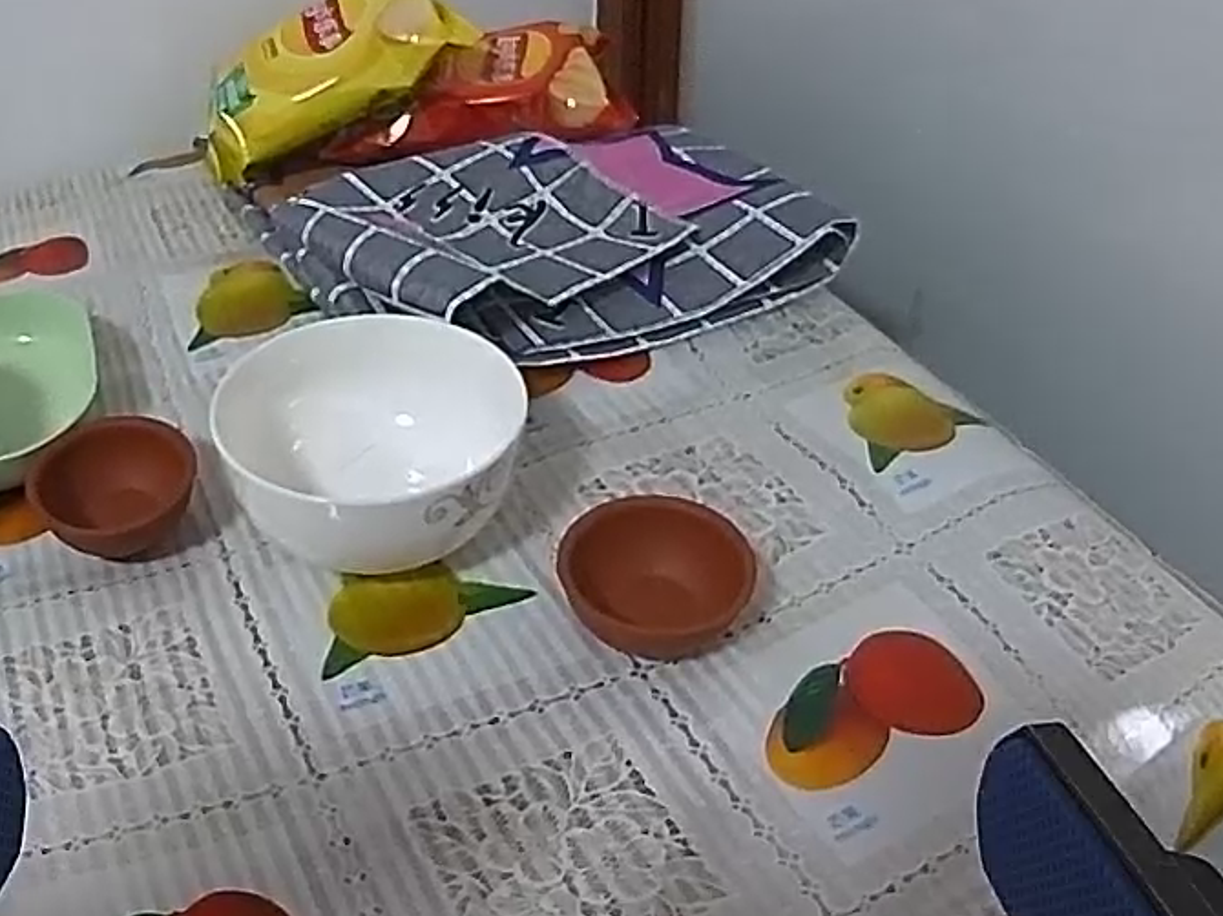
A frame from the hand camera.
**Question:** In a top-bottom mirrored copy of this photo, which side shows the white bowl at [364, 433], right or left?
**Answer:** left

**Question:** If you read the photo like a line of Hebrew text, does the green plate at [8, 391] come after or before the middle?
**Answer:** after

